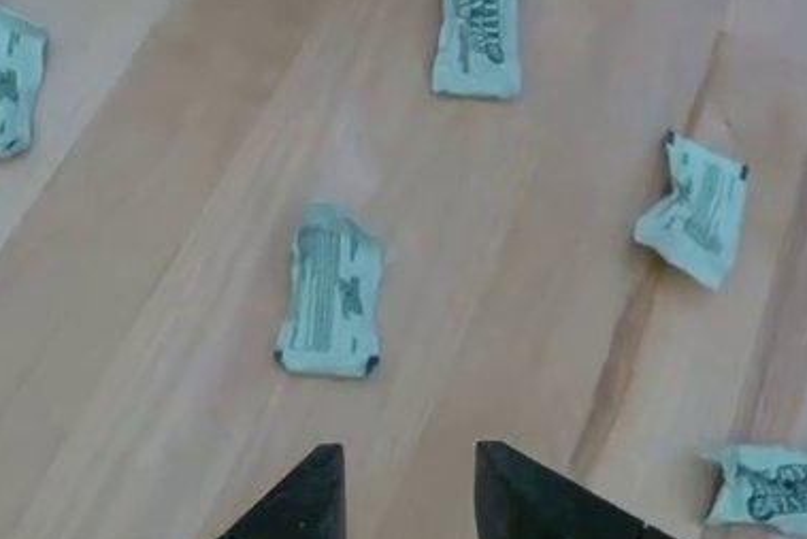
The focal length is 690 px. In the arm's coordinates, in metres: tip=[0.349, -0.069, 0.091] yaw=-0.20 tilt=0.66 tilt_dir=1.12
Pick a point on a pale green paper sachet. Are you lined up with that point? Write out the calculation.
Pale green paper sachet: at (793, 488)
Going straight down, the gripper lands at: (317, 500)
Gap right in the picture ≈ 0.148 m
Gap up in the picture ≈ 0.003 m
Picture right, in the arm's axes = (cos(yaw), sin(yaw)) = (cos(-0.20), sin(-0.20)) = (0.980, -0.199)
Picture up, in the arm's axes = (-sin(yaw), cos(yaw)) = (0.199, 0.980)
Move = gap right · picture right + gap up · picture up = 0.148 · (0.980, -0.199) + 0.003 · (0.199, 0.980) = (0.146, -0.027) m
Goal = tip + move = (0.349, -0.069) + (0.146, -0.027) = (0.495, -0.096) m
Length of the move = √(0.146² + (-0.027)²) = 0.148 m
Lined up (within 0.02 m)? 0.148 ≥ 0.02, so no
